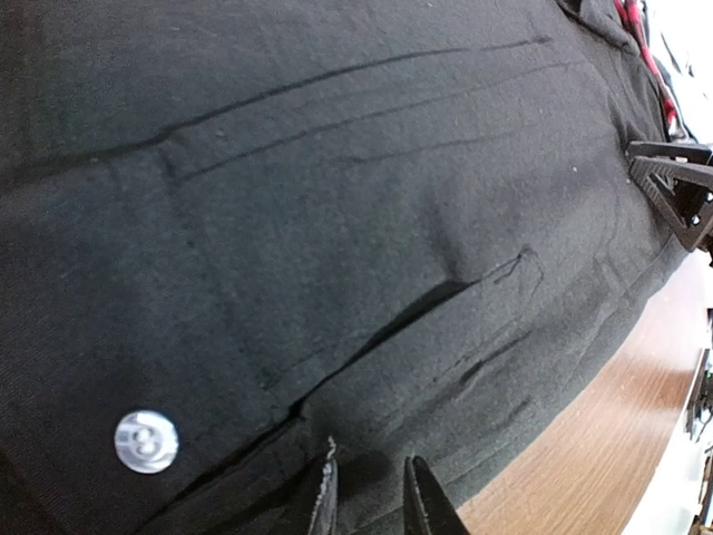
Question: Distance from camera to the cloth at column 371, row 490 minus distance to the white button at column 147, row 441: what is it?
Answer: 3.0 centimeters

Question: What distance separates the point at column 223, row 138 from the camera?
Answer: 8.8 centimeters

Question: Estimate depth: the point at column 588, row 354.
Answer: 17.4 centimeters

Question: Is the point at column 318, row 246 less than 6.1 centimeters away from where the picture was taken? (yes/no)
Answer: no

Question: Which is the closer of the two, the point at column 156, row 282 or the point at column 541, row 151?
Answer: the point at column 156, row 282

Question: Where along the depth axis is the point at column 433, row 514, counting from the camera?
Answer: 6.4 centimeters

